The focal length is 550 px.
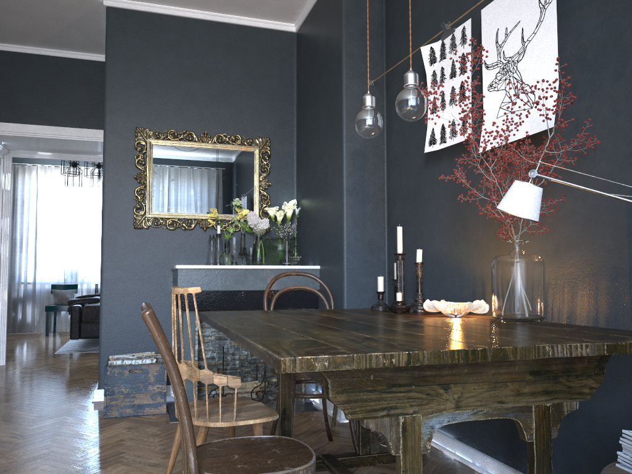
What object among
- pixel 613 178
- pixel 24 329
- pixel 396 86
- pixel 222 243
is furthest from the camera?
pixel 24 329

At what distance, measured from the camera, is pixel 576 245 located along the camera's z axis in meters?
2.00

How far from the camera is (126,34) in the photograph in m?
4.19

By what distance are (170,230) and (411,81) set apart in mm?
2767

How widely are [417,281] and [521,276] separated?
728 millimetres

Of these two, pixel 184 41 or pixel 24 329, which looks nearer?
pixel 184 41

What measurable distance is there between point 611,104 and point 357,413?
54.4 inches

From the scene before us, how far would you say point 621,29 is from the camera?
5.99ft

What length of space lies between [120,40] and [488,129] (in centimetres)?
307

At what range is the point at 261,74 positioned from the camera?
449 centimetres

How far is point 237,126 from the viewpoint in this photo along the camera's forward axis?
14.5ft

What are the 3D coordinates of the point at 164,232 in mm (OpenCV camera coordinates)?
(-1159, -98, 4185)

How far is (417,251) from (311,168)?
1.78 metres

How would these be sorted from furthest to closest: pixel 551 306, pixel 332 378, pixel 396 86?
pixel 396 86 → pixel 551 306 → pixel 332 378

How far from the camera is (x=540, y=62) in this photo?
206cm

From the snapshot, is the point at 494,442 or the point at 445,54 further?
the point at 445,54

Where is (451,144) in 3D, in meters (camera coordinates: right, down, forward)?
(0.65, -0.49, 2.64)

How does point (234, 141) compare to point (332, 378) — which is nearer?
point (332, 378)

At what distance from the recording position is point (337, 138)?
11.8 feet

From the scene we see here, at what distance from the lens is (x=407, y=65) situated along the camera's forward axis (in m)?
3.31

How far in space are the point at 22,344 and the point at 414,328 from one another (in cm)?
726

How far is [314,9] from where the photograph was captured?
4.13 meters

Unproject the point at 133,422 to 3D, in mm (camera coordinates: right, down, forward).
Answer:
(-1120, 1085, 3361)
